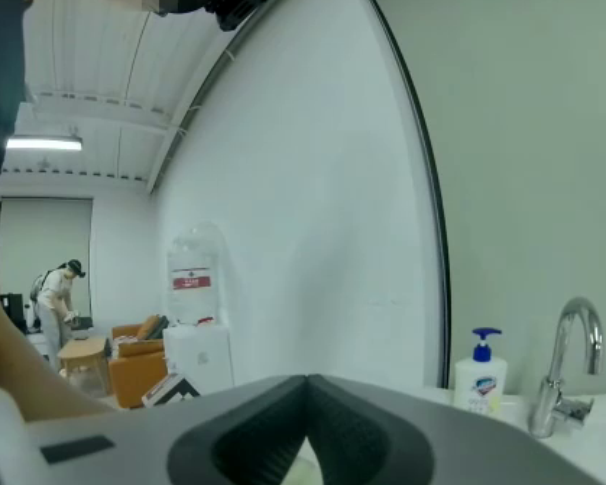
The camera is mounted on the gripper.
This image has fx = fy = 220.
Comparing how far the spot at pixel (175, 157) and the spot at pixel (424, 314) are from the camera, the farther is the spot at pixel (175, 157).
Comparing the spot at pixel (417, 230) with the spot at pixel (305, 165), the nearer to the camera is the spot at pixel (417, 230).
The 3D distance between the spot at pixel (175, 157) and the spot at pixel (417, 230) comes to 295 cm.
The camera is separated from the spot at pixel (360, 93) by 59 cm.
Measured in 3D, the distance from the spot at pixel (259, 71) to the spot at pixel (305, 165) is 80 cm.
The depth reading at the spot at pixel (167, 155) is 273 cm.
